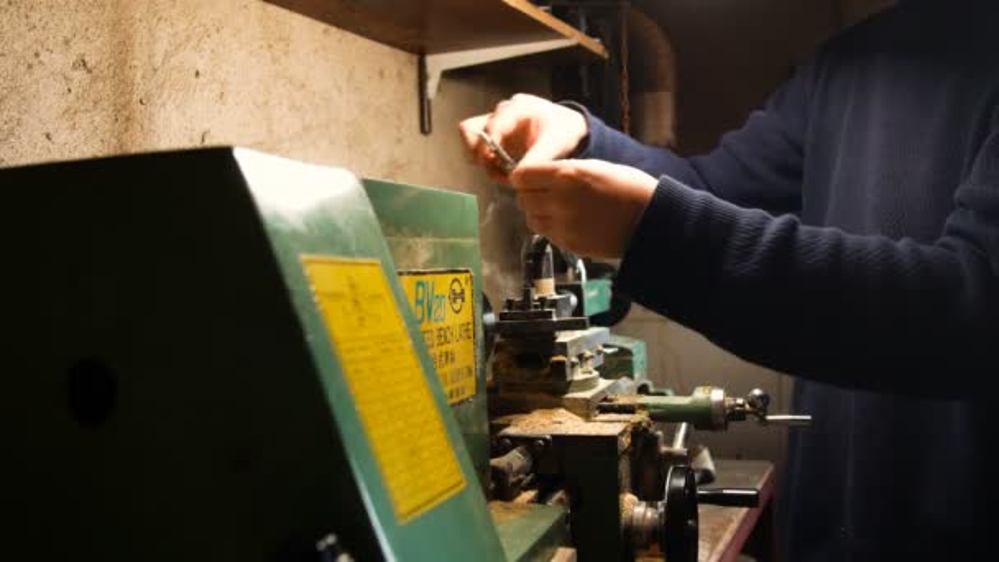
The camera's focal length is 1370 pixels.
The length of the yellow warning label seen at (385,382) is what (cm)?
15.1 cm
distance from camera to the green lathe body seen at (434,265) (cm)?
101.9 cm
